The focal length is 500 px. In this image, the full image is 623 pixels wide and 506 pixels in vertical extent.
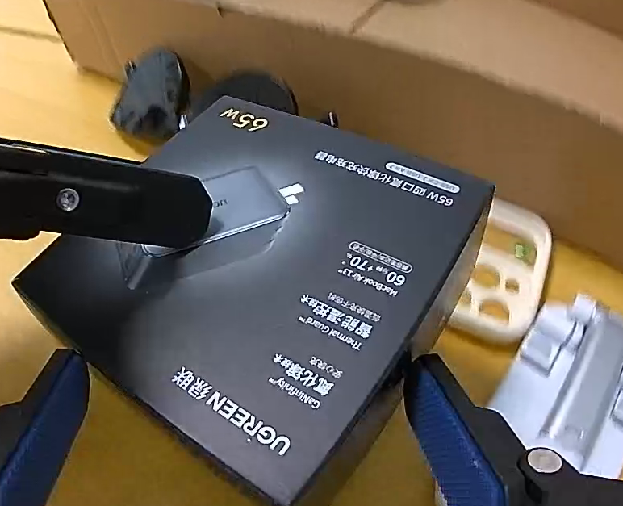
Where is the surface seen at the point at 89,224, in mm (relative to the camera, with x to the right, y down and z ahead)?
(-47, -6, 98)

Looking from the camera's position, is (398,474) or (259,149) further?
(398,474)

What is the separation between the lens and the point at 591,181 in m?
0.204

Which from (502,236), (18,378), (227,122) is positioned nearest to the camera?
(227,122)

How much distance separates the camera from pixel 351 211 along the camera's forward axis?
4.97 inches

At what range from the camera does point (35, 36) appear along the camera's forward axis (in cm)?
39.1

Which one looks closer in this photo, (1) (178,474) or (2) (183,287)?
(2) (183,287)

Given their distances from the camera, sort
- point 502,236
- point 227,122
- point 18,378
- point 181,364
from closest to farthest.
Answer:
point 181,364
point 227,122
point 18,378
point 502,236

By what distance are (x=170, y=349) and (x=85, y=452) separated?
92 millimetres

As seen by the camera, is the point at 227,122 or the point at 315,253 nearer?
the point at 315,253

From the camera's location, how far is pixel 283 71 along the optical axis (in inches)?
9.53

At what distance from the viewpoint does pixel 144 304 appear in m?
0.114

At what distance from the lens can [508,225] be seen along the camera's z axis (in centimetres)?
23.7

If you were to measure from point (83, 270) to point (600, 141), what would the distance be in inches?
8.08

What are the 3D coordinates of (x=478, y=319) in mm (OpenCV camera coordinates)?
(70, 28, 199)

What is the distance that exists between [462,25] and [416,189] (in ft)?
1.066

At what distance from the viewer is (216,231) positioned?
4.95 inches

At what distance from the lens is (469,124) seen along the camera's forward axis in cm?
21.7

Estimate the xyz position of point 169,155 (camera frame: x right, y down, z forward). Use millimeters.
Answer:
(-43, -30, 145)

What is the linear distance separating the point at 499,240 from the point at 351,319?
15.2cm

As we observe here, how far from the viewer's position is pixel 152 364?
10.5 centimetres

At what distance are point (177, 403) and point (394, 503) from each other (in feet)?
0.326

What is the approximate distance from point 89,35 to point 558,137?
300 mm
